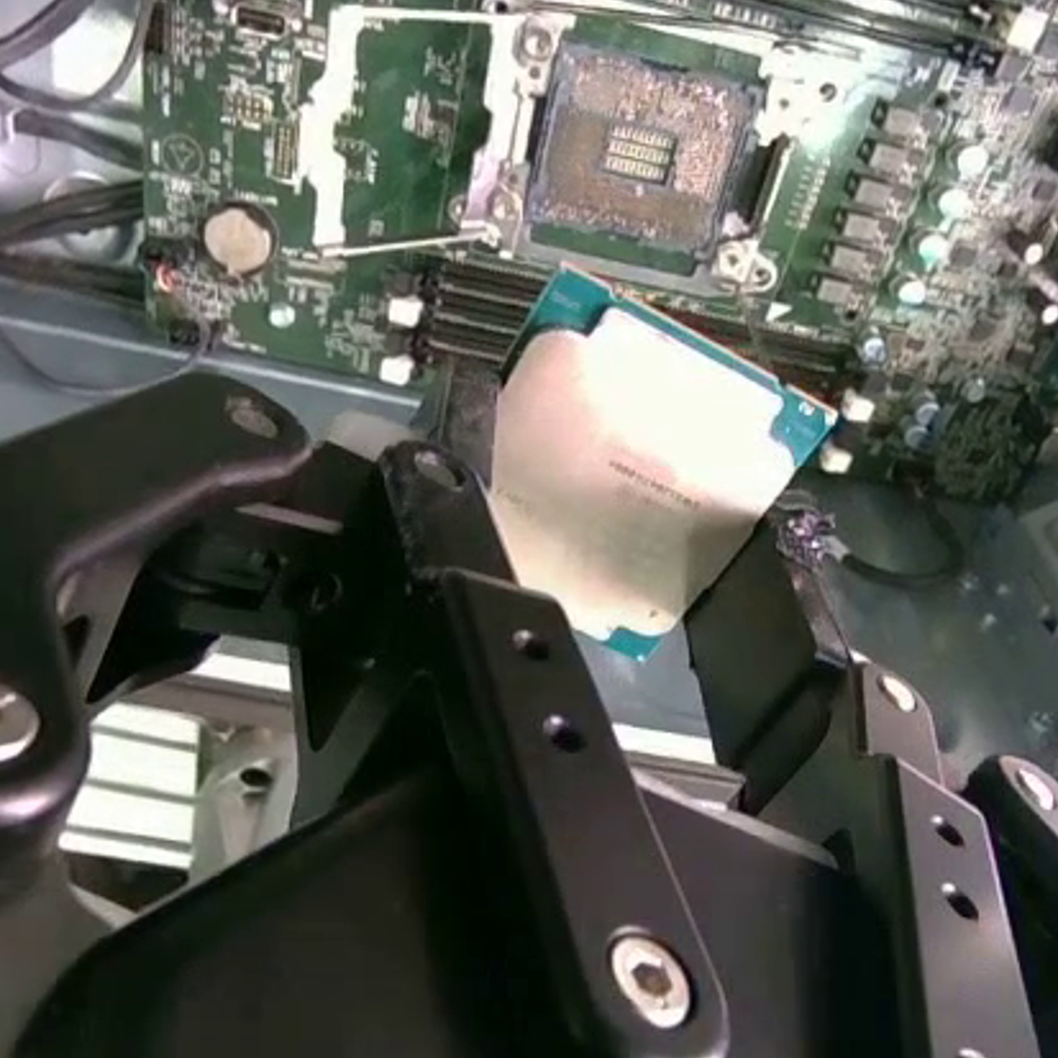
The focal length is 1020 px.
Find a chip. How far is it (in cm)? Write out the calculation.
Pixel: (646, 144)
Endpoints: (543, 132), (741, 174)
Size in the image = sqrt((741 - 543)**2 + (174 - 132)**2) = 202 px
True size ~ 5.9 cm
Depth = focal length * true size / size in the image = 1020 * 5.9 / 202 = 29.8 cm
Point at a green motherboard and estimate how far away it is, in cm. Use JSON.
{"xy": [859, 152], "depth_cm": 29.2}
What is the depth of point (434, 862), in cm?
7.3
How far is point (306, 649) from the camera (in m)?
0.112
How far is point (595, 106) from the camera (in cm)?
28.4
